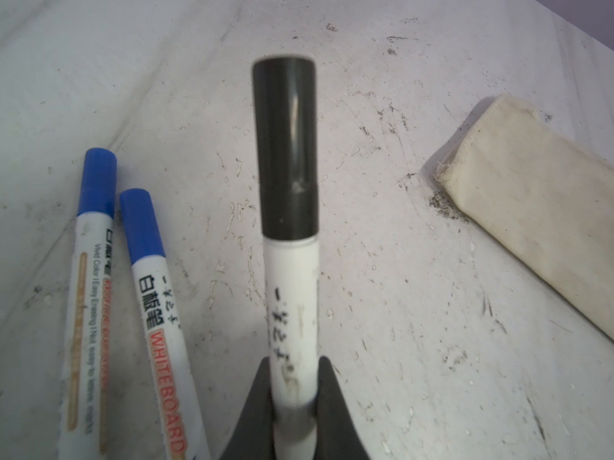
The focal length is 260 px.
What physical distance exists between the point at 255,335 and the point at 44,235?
10.8 cm

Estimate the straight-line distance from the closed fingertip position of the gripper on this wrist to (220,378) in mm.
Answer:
37

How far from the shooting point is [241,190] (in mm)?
145

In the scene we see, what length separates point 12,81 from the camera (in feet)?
0.464

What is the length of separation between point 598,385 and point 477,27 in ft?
0.980

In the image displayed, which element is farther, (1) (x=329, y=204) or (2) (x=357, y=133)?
(2) (x=357, y=133)

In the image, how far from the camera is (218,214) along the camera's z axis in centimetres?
13.7

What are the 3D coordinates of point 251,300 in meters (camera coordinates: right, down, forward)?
(-0.027, 0.032, 0.124)

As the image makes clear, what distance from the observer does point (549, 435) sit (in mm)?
129

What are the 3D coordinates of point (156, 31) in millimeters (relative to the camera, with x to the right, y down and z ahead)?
(-108, -133, 179)

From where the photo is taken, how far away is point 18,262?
4.32 inches

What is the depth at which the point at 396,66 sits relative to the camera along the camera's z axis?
0.714ft

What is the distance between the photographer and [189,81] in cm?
16.7

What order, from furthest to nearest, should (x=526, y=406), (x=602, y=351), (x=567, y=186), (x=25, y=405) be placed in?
(x=567, y=186), (x=602, y=351), (x=526, y=406), (x=25, y=405)

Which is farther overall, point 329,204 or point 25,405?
point 329,204

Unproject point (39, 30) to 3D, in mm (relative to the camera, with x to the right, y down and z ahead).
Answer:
(-173, -121, 159)

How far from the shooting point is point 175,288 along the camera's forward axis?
4.71 inches

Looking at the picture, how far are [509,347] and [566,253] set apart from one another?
0.244 feet

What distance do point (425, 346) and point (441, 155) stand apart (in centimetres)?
12.3

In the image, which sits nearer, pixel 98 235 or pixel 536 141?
pixel 98 235

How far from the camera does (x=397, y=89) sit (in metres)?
0.206

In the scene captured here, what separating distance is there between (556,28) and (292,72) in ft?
1.389

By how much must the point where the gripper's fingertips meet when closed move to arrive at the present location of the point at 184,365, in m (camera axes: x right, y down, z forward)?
(-0.043, 0.000, 0.006)

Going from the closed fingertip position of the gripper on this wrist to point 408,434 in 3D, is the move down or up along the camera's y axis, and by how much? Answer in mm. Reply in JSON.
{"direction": "down", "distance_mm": 34}

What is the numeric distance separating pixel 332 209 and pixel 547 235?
0.140 metres

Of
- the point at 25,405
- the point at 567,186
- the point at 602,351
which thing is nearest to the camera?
the point at 25,405

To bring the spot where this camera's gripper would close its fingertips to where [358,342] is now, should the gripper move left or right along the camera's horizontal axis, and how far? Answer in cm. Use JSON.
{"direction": "right", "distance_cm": 2.9}
